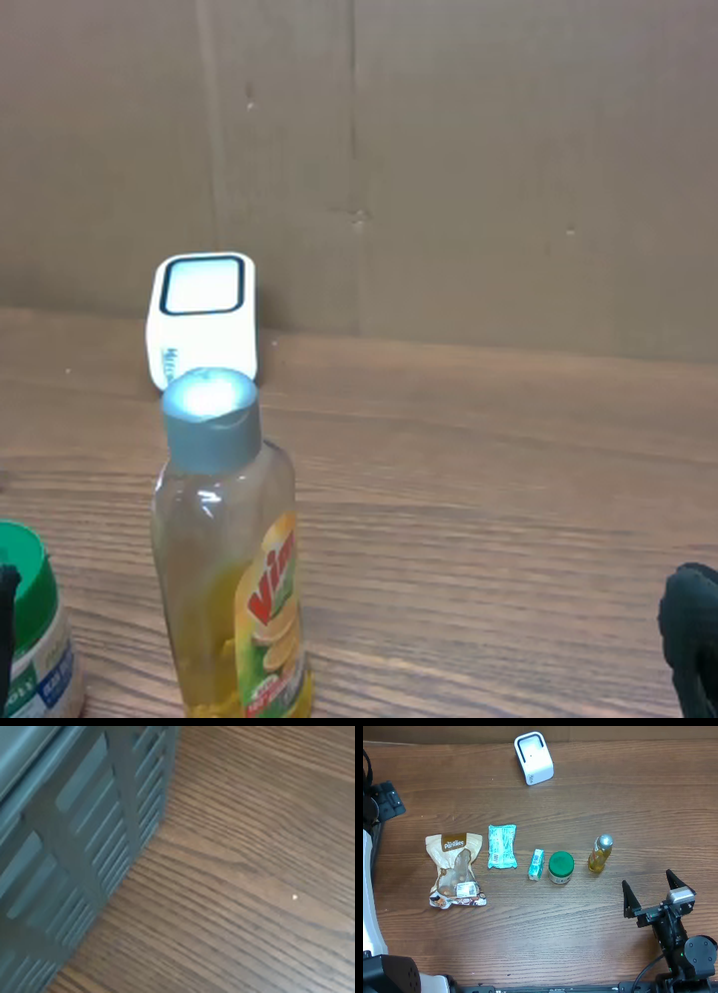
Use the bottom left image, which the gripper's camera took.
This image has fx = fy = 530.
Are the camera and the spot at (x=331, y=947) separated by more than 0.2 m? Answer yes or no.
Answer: yes
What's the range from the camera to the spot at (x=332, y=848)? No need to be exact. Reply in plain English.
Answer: Maybe 0.37 m.
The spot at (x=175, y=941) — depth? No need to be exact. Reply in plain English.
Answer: It's 0.36 m away.
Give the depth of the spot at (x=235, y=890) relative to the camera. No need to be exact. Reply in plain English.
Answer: Depth: 0.37 m.
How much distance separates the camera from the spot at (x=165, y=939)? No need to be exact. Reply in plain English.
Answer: Roughly 0.36 m.
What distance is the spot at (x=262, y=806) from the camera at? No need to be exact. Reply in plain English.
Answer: About 0.38 m from the camera.
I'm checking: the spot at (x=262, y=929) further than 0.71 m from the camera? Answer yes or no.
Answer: no
